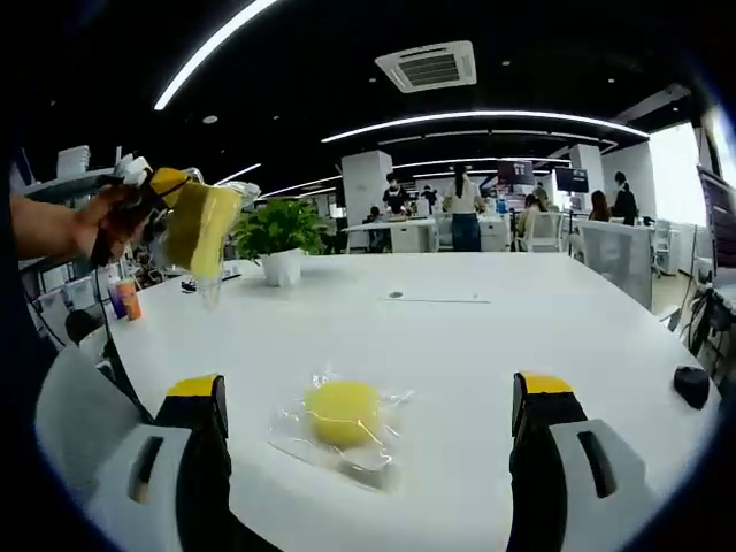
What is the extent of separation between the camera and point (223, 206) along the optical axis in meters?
0.189

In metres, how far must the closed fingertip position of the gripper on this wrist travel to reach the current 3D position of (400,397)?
0.189

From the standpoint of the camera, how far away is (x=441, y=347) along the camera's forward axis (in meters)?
0.382

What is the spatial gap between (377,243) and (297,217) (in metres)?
3.601

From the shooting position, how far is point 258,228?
0.766 m

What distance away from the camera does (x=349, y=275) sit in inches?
35.37

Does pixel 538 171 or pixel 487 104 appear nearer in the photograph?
pixel 487 104

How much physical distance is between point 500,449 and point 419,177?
6.466 m

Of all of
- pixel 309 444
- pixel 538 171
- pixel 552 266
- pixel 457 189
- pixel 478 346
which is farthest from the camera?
pixel 538 171

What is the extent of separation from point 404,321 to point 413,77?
2.611 meters

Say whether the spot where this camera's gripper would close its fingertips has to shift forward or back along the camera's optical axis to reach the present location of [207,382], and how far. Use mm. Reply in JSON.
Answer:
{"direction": "back", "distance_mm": 45}

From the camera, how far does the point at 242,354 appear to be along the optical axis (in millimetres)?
405

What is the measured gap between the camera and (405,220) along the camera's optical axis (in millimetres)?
4031

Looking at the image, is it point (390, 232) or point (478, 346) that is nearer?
point (478, 346)

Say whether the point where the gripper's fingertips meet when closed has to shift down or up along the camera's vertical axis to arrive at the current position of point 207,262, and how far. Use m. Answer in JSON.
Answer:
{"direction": "up", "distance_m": 0.063}

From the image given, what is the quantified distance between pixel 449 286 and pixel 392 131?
4.894m

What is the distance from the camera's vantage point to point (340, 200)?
5.903 metres

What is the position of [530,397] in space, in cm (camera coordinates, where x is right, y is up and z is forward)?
(6.3, -4.9, 7.0)

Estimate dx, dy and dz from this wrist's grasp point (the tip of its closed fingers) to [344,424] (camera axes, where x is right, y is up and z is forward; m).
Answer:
(-0.037, -0.100, 0.081)

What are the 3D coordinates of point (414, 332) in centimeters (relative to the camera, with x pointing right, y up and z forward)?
(8.5, -11.7, 44.6)

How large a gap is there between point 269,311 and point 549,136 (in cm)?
611.6

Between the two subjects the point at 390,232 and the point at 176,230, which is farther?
the point at 390,232

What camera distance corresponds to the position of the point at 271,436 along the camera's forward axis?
22.0 cm

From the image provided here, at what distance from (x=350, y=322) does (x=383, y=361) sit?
16.9 cm

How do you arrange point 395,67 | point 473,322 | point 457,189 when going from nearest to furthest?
point 473,322, point 395,67, point 457,189

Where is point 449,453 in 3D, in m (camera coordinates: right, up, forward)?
(0.080, -0.184, 0.183)

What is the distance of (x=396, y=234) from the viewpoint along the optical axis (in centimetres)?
336.7
